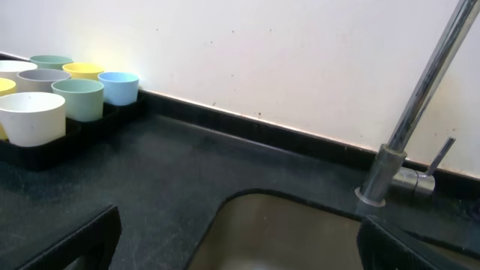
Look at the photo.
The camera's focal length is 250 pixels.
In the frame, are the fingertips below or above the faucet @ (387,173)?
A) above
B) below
B
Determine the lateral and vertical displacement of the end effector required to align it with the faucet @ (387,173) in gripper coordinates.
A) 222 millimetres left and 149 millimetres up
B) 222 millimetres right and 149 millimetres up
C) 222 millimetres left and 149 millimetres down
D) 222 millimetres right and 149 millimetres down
D
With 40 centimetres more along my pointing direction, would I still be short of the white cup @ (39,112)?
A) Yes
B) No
B
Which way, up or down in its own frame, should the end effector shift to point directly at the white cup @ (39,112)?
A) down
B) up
A
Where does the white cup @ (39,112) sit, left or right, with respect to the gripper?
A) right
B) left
B
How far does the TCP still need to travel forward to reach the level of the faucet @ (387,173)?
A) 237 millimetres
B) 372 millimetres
A
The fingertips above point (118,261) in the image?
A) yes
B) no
A
